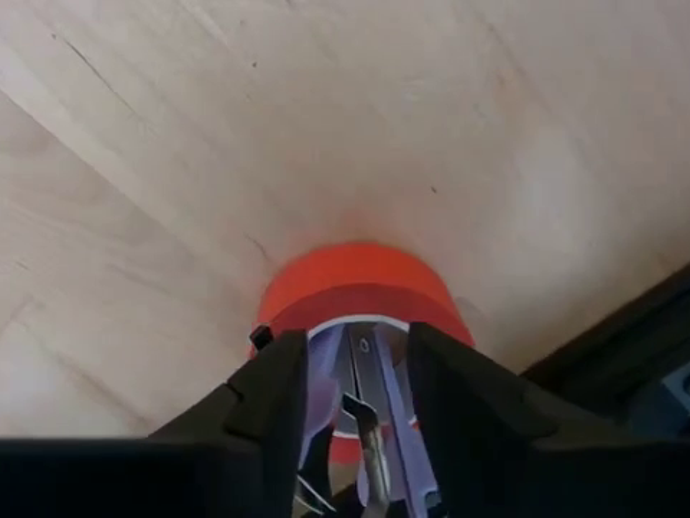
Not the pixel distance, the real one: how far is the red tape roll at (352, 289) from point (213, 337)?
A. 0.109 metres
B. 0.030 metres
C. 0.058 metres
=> C
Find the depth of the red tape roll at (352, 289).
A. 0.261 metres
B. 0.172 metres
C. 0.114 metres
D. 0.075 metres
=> C
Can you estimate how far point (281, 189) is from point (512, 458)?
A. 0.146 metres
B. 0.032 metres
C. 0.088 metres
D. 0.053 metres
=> C
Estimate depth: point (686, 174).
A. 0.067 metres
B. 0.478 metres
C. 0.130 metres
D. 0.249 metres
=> C
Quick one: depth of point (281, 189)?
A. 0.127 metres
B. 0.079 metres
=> A
